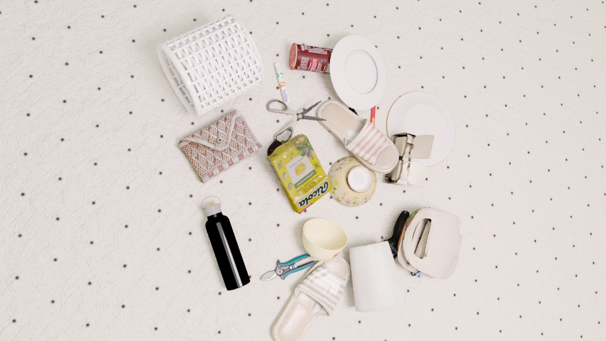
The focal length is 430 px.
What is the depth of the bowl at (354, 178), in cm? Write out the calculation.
Edge pixels: (352, 156), (352, 207)
Real size ≈ 13.8 cm
Size in pixels = 207 - 156 = 51 px
Distance from the camera = focal length · real size / size in pixels = 430 · 13.8 / 51 = 116.4 cm
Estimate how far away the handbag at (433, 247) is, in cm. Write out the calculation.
Edge pixels: (438, 209), (423, 274)
Real size ≈ 18.2 cm
Size in pixels = √((438 - 423)² + (274 - 209)²) = 67 px
Distance from the camera = focal length · real size / size in pixels = 430 · 18.2 / 67 = 116.8 cm
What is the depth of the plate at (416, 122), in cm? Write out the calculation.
Edge pixels: (393, 101), (449, 154)
Real size ≈ 22.5 cm
Size in pixels = √((449 - 393)² + (154 - 101)²) = 77 px
Distance from the camera = focal length · real size / size in pixels = 430 · 22.5 / 77 = 125.6 cm
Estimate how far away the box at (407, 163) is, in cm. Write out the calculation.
Edge pixels: (410, 133), (401, 185)
Real size ≈ 14.0 cm
Size in pixels = √((410 - 401)² + (185 - 133)²) = 53 px
Distance from the camera = focal length · real size / size in pixels = 430 · 14.0 / 53 = 113.6 cm
